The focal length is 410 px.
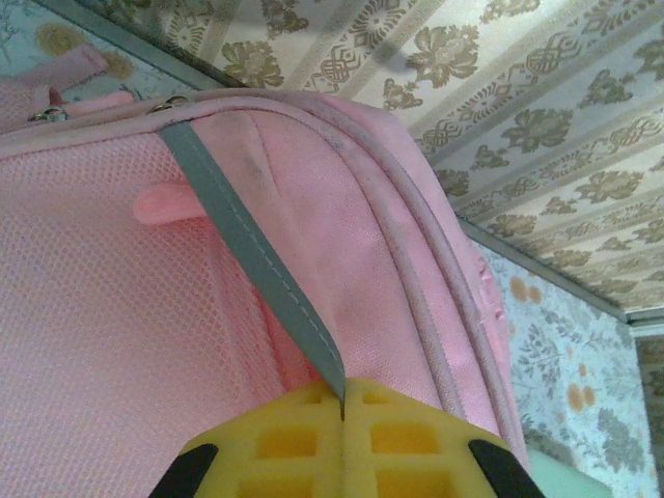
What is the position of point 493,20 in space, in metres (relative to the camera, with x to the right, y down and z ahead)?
(0.133, -0.194, 0.338)

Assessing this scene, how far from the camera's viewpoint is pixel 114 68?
36.9 centimetres

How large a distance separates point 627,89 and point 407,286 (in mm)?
390

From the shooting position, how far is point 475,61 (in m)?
0.375

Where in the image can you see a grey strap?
(249,240)

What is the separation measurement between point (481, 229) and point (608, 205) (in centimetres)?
16.5

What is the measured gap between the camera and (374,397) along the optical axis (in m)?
0.081

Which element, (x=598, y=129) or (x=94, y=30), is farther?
(x=598, y=129)

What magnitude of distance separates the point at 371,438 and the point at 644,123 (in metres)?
0.480

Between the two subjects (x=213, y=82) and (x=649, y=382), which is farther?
(x=649, y=382)

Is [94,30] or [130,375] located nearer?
[130,375]

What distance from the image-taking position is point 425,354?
119 mm

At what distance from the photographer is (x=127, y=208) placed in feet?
0.399

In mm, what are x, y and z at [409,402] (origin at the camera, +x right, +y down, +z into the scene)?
(14, 29, 77)

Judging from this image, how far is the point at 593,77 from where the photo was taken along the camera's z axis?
368mm

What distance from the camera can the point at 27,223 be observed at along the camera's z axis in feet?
0.390

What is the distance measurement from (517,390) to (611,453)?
0.224 metres

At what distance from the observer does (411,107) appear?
437 millimetres
